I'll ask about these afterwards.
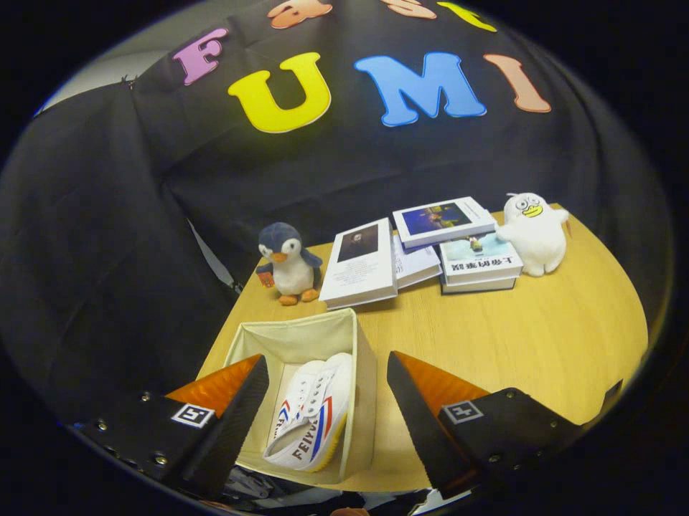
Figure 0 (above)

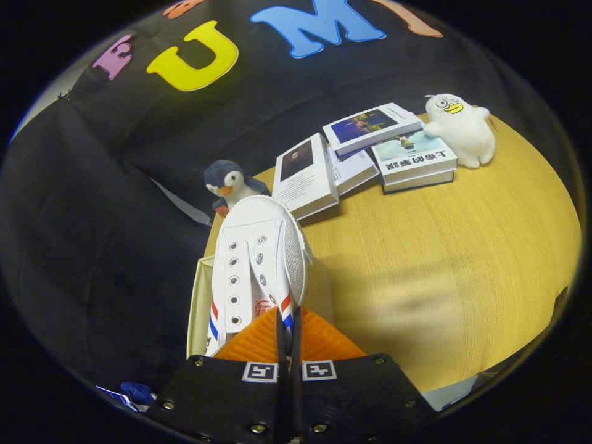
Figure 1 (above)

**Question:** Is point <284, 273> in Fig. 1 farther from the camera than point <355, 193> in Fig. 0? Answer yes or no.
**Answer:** No

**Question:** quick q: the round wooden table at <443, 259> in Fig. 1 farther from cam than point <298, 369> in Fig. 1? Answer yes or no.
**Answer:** Yes

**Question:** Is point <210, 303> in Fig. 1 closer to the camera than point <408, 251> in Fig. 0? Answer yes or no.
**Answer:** Yes

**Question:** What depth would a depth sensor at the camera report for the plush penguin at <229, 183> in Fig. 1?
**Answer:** Approx. 18.6 inches

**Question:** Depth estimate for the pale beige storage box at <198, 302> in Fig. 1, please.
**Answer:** Approx. 11.7 inches

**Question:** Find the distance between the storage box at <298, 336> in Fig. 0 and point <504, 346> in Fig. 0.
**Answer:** Approx. 14.5 inches

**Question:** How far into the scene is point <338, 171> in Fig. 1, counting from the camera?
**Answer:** Approx. 18.2 inches

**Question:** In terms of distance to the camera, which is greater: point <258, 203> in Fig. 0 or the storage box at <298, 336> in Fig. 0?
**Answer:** Point <258, 203> in Fig. 0

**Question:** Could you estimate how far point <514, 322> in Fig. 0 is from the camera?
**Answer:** Approx. 14.1 inches

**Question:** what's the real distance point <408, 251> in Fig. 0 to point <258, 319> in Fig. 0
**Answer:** Approx. 17.7 inches

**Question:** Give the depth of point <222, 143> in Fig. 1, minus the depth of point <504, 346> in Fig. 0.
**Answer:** 16.5 inches

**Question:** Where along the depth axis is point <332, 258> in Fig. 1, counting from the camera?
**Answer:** Approx. 16.1 inches

